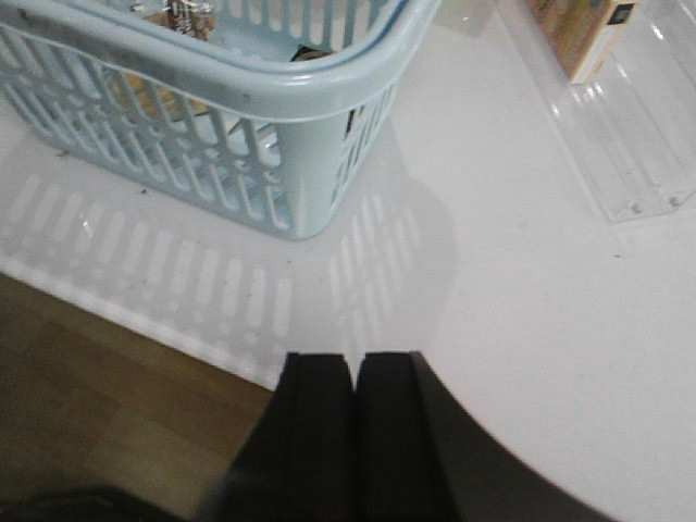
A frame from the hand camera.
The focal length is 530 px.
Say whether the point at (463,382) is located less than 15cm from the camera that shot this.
no
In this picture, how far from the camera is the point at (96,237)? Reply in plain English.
About 39.0cm.
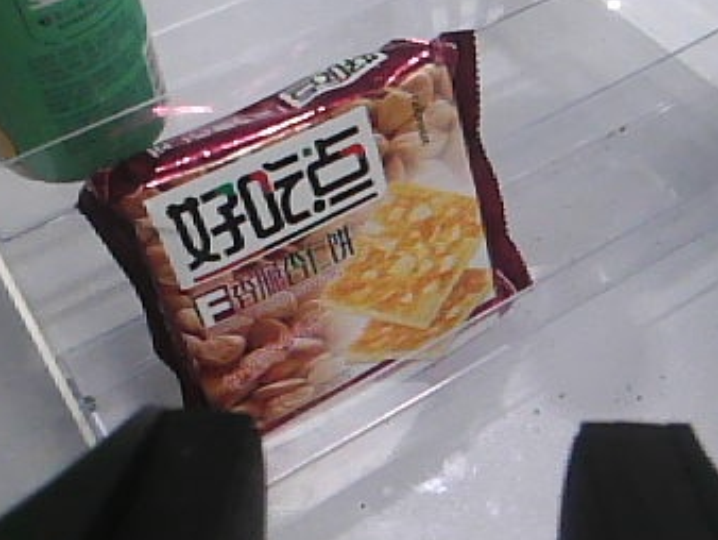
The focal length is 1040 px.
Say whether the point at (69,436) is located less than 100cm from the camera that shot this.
yes
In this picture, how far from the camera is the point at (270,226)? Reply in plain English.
About 35.0cm.
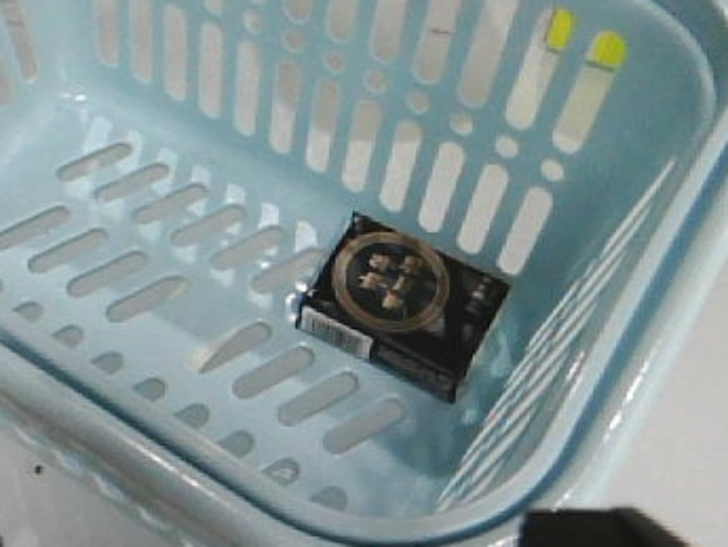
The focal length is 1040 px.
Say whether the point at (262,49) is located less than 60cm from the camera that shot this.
yes
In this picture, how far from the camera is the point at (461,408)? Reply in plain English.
About 43.5cm.
